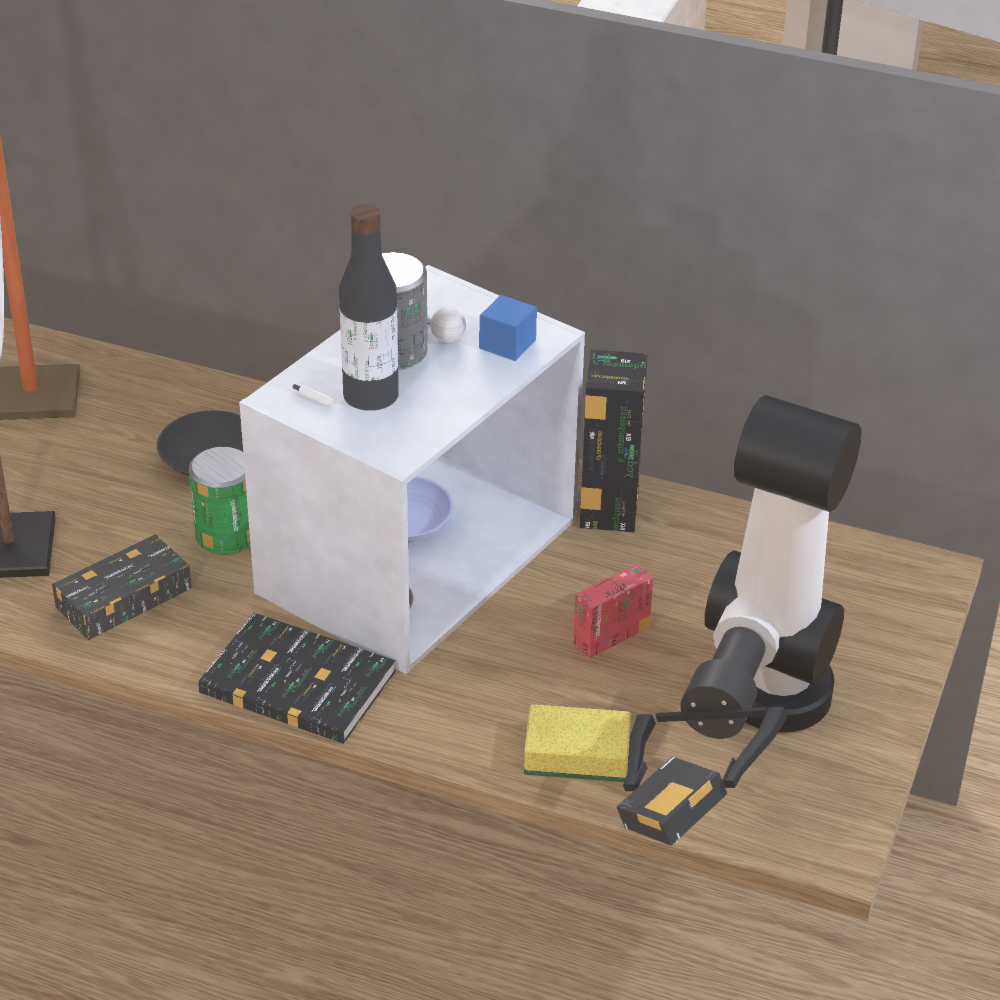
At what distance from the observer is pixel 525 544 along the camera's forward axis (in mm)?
2635

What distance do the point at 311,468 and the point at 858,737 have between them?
25.84 inches

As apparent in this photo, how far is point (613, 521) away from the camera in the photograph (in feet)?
8.72

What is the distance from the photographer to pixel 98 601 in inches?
98.69

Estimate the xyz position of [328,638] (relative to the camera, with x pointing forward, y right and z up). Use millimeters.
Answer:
(2493, -191, -155)

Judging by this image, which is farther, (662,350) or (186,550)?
(662,350)

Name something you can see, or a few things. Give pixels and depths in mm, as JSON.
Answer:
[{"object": "book", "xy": [297, 677], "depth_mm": 2445}, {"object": "ball", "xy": [448, 324], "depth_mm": 2459}]

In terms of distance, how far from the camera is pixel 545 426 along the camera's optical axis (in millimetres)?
2616

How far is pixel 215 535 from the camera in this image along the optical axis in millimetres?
2603

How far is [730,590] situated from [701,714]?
169 millimetres

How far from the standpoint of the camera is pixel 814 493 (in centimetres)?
215.7

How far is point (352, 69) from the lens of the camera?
9.555 ft

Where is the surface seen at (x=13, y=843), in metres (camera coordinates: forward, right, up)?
(3.244, -0.707, -0.499)

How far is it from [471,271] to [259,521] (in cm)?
68.4

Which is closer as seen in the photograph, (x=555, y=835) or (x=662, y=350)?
(x=662, y=350)

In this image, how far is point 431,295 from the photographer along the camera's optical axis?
2.56m

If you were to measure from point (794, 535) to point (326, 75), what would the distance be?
3.464 ft

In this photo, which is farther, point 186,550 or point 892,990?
point 892,990
